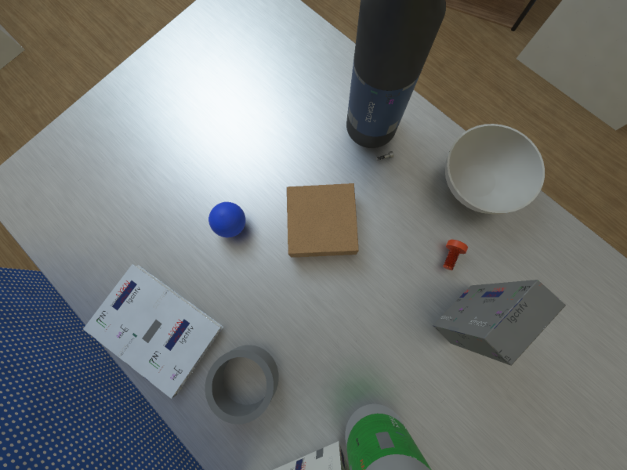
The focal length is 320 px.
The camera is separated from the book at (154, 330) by 0.487 m.
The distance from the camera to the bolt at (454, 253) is 0.487 m.
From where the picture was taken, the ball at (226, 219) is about 0.477 m away.
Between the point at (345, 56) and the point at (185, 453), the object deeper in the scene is the point at (185, 453).
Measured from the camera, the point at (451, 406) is 0.466 m away.
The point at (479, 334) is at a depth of 0.343 m.
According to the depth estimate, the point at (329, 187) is 0.494 m from the camera.
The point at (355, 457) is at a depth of 0.357 m.
